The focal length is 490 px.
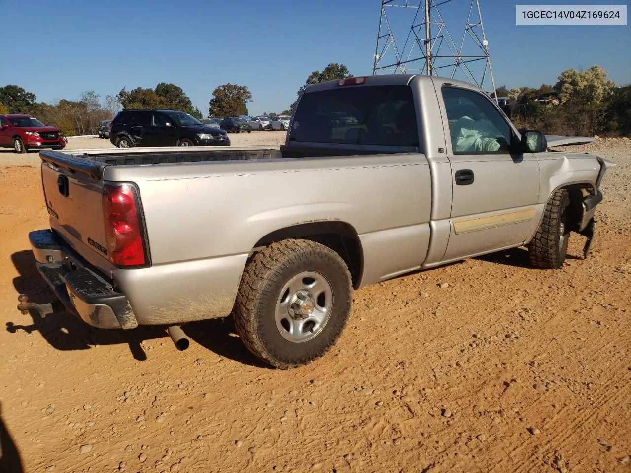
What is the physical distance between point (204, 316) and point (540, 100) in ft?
119

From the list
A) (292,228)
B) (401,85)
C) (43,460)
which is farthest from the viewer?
(401,85)

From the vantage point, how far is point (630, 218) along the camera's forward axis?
755 centimetres

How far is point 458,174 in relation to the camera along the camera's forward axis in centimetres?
388

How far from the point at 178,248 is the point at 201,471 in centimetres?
113

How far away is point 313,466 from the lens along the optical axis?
2.44 metres

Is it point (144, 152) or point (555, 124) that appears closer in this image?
point (144, 152)

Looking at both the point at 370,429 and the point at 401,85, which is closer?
the point at 370,429

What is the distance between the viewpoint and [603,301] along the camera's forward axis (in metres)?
4.40

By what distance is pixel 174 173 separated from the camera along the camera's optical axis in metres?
2.63

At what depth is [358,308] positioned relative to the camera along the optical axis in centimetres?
431

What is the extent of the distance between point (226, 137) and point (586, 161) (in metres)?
15.5

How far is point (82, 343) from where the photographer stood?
146 inches

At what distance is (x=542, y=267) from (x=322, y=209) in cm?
322

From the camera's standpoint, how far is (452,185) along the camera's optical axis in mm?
3859

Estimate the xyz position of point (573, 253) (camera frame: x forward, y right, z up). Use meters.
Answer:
(5.92, 3.11, -0.20)

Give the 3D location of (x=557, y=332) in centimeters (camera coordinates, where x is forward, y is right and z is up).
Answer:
(381, 188, -74)

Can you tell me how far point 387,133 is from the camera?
13.6 feet

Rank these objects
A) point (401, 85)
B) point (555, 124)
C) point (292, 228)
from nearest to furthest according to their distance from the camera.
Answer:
point (292, 228)
point (401, 85)
point (555, 124)

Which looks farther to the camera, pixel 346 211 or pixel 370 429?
pixel 346 211

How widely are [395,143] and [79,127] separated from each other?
45353 millimetres

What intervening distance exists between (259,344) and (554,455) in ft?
5.64

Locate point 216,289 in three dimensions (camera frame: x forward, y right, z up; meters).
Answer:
(2.85, -0.57, -0.31)
